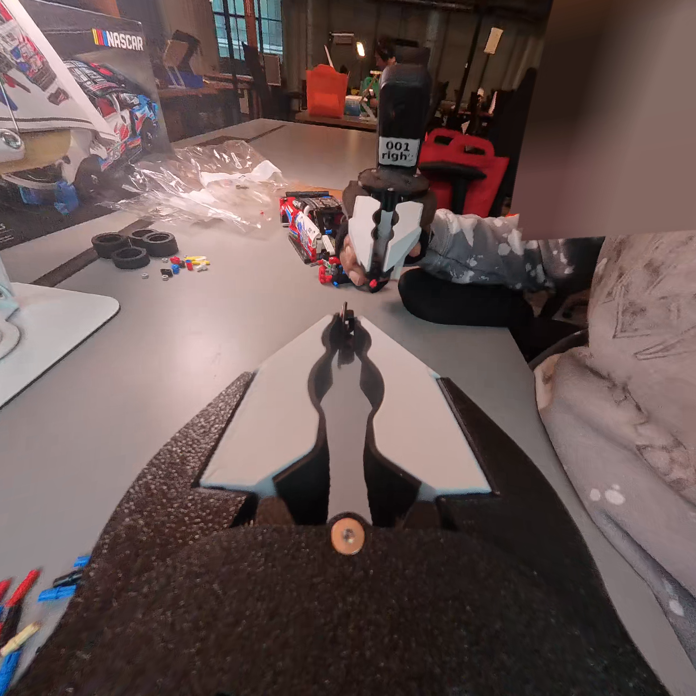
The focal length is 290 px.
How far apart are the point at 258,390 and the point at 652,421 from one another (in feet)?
0.816

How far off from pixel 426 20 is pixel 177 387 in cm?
681.5

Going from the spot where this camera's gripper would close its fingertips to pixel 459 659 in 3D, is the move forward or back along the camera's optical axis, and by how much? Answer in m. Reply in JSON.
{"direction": "back", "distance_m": 0.114}

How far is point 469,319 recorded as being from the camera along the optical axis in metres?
0.381

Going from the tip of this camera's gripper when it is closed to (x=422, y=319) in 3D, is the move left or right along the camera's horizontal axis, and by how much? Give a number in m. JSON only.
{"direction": "right", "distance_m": 0.099}

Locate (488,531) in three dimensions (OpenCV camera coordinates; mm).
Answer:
(27, 35, 56)

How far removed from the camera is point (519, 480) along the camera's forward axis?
0.214 feet

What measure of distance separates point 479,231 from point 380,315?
0.540 ft

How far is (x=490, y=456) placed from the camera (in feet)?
0.230

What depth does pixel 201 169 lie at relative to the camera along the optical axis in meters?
0.584

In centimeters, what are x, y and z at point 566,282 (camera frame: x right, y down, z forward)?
(27.8, -8.4, 37.2)

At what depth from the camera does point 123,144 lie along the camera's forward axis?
0.523 m

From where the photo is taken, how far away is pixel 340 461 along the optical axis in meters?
0.233

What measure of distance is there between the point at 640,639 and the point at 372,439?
23.9cm

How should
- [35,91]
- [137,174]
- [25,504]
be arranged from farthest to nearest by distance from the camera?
[137,174] → [35,91] → [25,504]

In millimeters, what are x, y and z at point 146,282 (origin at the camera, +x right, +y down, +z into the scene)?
(-268, -88, 390)

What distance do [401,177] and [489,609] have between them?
33.9 centimetres

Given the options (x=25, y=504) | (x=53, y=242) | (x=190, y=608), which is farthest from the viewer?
(x=53, y=242)

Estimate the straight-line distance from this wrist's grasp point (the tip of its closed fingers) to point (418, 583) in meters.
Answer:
0.119

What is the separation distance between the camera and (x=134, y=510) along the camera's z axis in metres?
0.059

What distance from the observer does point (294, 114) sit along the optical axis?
3.125 meters

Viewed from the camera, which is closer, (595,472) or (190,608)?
(190,608)

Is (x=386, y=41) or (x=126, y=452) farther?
(x=386, y=41)

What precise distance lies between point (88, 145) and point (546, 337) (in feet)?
2.635

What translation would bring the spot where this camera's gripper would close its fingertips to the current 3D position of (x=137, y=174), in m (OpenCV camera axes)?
(-0.382, -0.300, 0.378)

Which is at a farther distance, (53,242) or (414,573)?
(53,242)

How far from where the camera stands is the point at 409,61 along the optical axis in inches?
9.67
